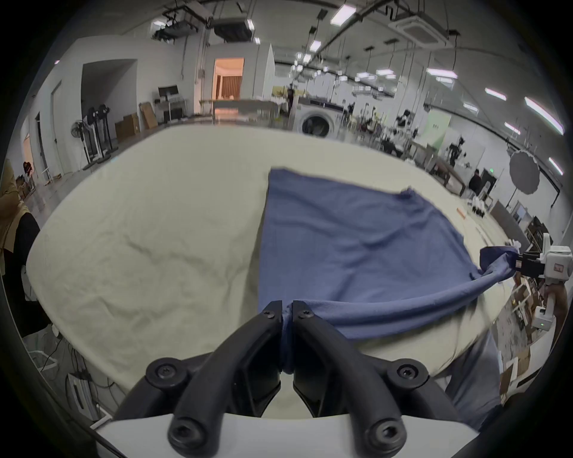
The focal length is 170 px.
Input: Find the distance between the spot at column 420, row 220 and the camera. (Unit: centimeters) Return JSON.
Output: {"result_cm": 38.3}
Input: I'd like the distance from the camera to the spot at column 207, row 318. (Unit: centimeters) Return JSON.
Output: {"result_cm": 16.4}
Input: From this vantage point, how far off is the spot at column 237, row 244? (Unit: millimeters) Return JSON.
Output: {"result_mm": 247}
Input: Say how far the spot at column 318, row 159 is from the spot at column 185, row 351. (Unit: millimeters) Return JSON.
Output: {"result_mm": 644}
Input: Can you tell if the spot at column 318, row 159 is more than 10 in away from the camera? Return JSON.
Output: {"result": true}
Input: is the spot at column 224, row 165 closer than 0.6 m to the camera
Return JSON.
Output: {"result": true}
